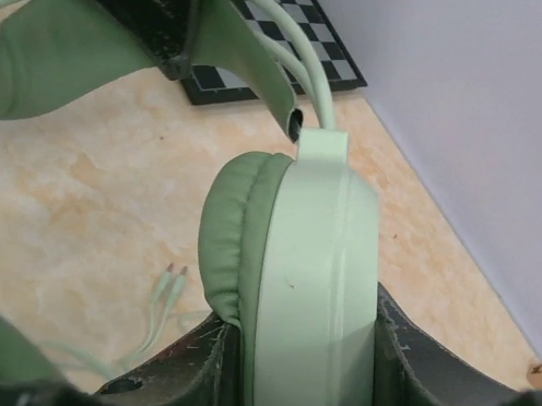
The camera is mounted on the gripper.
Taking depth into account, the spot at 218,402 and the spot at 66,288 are 364 mm apart.
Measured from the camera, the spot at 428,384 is 70 mm away.
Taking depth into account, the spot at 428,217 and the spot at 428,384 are 669 mm apart.
